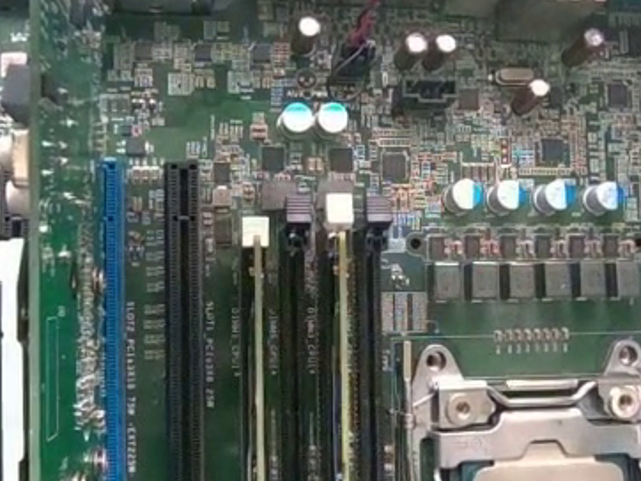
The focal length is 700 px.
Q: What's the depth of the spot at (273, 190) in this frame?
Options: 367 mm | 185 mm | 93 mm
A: 185 mm
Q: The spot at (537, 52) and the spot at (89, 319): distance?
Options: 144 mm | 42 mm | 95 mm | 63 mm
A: 144 mm
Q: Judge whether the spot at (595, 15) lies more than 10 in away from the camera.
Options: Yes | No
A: No
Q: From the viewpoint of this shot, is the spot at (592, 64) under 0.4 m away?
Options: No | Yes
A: Yes
